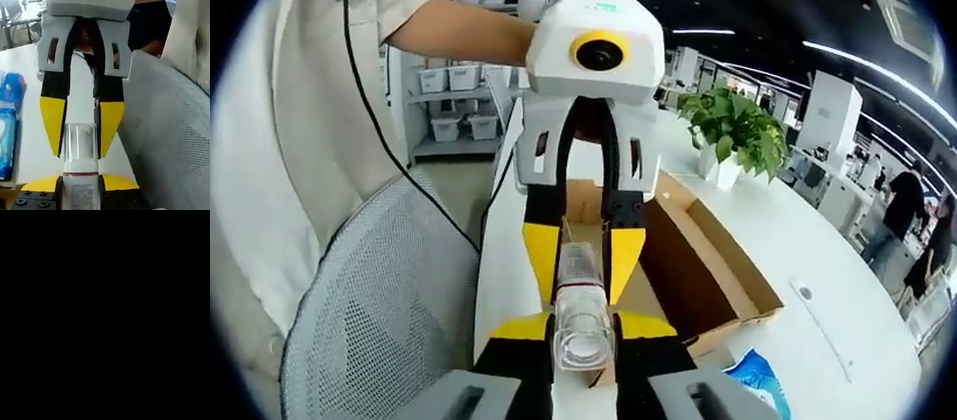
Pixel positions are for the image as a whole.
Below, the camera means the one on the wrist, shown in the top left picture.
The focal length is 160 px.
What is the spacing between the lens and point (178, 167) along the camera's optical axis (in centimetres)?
24.0

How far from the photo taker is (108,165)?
281 millimetres

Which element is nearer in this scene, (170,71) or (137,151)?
(170,71)

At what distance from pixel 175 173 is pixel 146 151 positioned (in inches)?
3.29

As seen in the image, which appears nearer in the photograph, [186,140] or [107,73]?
[107,73]

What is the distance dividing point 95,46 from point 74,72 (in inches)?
14.38

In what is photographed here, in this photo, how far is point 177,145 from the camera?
251 mm

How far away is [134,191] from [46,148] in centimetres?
25.8

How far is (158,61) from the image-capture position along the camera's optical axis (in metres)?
0.286

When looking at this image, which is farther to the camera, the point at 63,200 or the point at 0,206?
the point at 0,206

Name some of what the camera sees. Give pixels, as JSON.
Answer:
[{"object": "small clear bottle", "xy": [81, 203]}]

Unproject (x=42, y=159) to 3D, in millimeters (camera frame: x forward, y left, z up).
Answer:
(275, 122, -110)

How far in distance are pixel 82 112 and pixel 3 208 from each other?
0.278 metres

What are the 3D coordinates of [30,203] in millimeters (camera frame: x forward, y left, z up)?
(61, 36, -51)

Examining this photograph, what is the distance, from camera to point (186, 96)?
24.0 cm

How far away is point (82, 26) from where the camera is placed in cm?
13.8

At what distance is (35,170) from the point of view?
256 mm

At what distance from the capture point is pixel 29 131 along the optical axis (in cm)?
31.8
